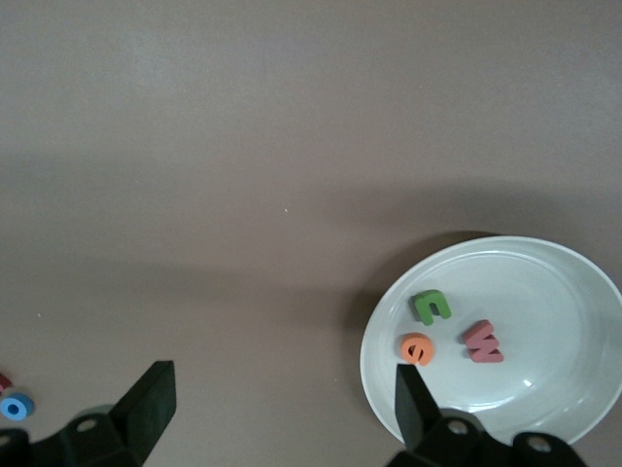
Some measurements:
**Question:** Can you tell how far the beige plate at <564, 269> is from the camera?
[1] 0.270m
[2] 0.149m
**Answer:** 1

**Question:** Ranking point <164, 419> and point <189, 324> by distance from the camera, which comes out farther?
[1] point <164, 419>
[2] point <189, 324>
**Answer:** 2

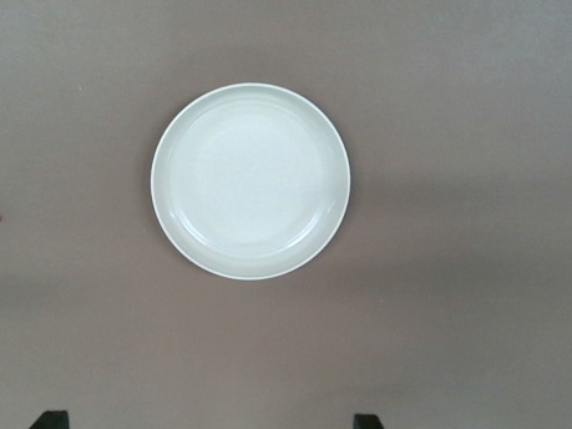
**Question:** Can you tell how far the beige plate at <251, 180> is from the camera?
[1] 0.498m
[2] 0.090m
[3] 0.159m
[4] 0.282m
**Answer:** 1

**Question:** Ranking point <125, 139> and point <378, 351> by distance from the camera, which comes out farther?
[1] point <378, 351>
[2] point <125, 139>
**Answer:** 1

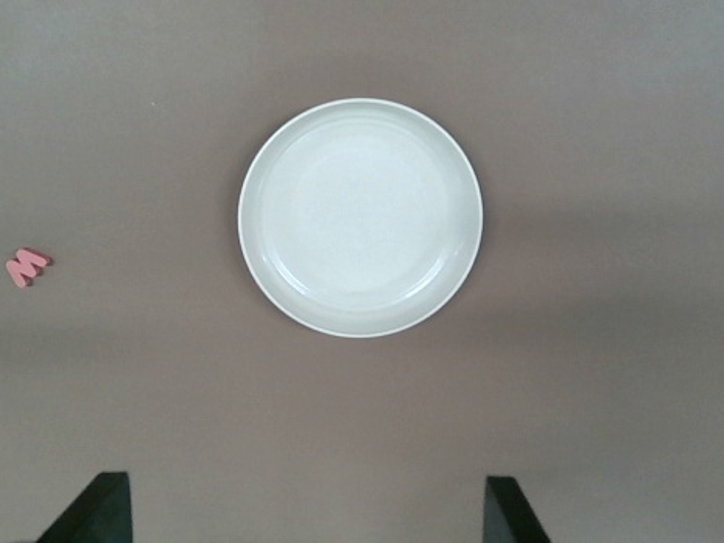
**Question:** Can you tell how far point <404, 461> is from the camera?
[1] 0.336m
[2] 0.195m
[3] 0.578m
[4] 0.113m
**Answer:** 3

